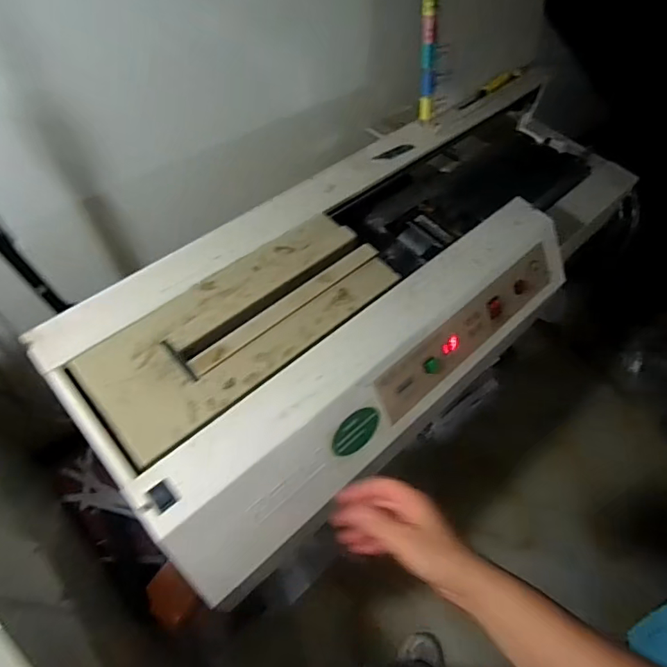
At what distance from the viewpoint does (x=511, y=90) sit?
3.519ft

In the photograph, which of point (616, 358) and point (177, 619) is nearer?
point (177, 619)

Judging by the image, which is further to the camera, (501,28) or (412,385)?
(501,28)

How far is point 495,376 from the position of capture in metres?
1.697

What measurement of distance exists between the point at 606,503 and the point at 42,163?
67.58 inches

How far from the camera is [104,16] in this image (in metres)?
0.812

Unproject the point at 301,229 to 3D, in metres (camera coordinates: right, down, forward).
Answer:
(-0.051, -0.167, 0.763)

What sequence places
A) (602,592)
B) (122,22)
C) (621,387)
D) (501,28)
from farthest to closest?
(621,387)
(602,592)
(501,28)
(122,22)

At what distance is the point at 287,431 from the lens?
0.584 meters

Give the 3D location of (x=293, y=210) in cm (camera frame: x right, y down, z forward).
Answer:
(-6.6, -20.2, 78.2)

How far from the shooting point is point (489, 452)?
170.8 centimetres

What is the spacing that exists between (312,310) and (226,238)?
0.638 feet

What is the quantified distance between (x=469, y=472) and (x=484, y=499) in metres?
0.103

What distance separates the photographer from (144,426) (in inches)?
22.66

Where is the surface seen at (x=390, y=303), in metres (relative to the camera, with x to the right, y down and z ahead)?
(0.083, -0.044, 0.692)

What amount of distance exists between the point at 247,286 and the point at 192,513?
319 millimetres

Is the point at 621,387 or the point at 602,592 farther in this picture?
the point at 621,387

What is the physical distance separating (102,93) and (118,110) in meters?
0.041

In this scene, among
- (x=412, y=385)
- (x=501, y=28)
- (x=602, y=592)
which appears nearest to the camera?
(x=412, y=385)

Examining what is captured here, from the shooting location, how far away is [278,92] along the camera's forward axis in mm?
1098

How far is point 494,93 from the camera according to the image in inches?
40.97

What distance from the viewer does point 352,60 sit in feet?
3.620

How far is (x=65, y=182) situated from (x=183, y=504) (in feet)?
2.282
